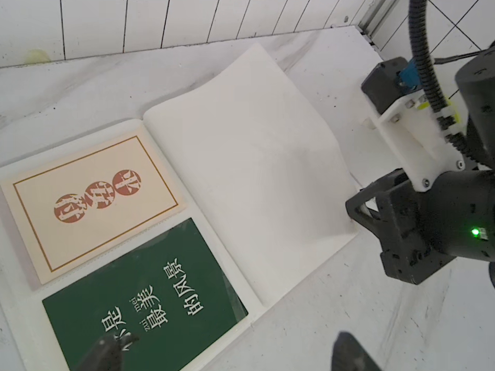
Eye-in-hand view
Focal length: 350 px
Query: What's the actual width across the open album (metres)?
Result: About 0.233 meters
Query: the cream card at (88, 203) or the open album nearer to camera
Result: The cream card
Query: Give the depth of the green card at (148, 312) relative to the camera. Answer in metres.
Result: About 0.296 meters
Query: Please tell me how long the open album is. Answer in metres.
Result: About 0.391 meters
